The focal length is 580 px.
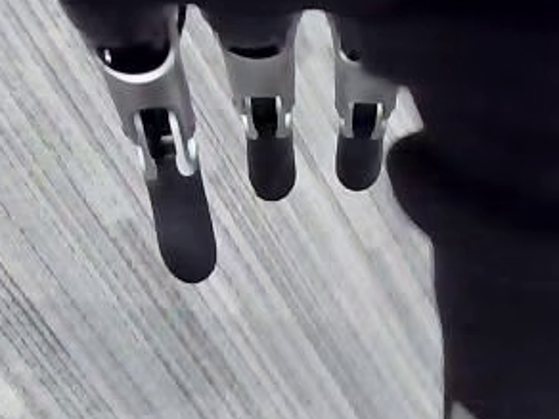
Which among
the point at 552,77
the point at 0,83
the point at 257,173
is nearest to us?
the point at 552,77

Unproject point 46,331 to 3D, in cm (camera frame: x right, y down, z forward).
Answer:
(-20.2, 10.9, 52.1)

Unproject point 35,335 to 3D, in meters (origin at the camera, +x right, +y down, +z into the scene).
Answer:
(-0.210, 0.111, 0.516)

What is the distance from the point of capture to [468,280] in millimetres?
56

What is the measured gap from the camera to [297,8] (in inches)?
2.72

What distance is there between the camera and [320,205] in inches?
26.27

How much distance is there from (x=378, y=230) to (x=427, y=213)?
650mm

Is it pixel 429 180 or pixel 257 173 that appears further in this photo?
pixel 257 173

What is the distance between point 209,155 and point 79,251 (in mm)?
160

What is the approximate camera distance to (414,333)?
71.3 cm

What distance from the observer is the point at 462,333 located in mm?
59

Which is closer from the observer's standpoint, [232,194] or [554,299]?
[554,299]

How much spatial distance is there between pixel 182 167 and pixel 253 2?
8.2cm

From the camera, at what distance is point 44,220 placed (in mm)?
528

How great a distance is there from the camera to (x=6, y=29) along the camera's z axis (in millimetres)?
530

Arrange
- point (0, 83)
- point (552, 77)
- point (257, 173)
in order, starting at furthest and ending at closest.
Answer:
point (0, 83) > point (257, 173) > point (552, 77)

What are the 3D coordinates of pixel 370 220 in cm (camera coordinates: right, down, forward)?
(11.1, 1.5, 69.7)

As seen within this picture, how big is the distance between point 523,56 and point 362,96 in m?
0.114

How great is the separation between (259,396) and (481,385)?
1.914 feet

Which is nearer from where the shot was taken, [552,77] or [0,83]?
[552,77]

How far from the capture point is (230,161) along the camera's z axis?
2.032 ft

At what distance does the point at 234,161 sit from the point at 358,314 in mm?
232

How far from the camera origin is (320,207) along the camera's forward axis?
66.7 cm
